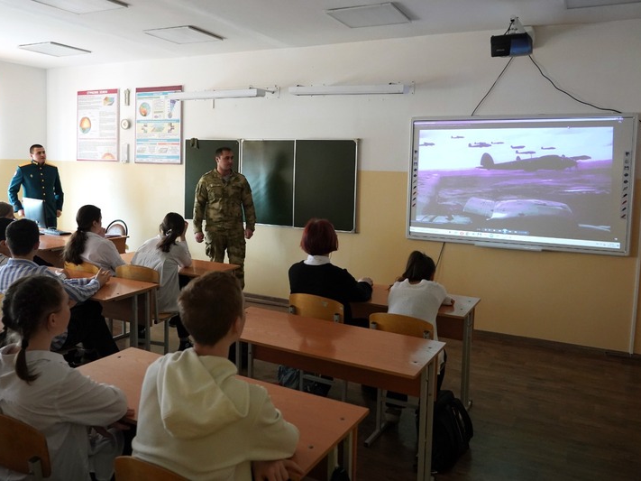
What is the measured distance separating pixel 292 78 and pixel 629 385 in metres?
4.14

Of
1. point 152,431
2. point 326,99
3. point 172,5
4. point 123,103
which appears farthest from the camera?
point 123,103

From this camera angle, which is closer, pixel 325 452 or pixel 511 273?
pixel 325 452

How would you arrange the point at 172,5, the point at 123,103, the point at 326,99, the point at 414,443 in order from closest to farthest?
1. the point at 414,443
2. the point at 172,5
3. the point at 326,99
4. the point at 123,103

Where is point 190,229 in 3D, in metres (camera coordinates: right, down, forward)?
(-1.59, -0.13, 6.84)

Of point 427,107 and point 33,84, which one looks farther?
point 33,84

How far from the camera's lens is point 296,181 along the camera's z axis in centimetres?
594

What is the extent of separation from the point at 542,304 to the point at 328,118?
2694 mm

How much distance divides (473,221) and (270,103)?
8.16 ft

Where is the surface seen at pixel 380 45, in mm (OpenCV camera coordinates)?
(580, -1875, 5425)

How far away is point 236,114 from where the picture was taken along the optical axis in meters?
6.25

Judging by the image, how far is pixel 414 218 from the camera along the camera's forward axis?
5.43 m

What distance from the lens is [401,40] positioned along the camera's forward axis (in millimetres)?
5320

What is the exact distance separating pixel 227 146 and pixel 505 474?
4.57 meters

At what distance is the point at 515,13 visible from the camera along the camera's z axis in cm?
442

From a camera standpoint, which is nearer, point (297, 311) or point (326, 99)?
point (297, 311)

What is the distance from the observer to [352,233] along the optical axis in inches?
226

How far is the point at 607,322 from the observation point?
4.76 metres

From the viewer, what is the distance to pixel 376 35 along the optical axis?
207 inches

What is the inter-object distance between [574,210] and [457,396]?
80.0 inches

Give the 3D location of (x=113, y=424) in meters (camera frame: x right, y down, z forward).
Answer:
(-0.69, 0.61, 1.85)

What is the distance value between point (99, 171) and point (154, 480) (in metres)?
6.68

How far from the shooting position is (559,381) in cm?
415
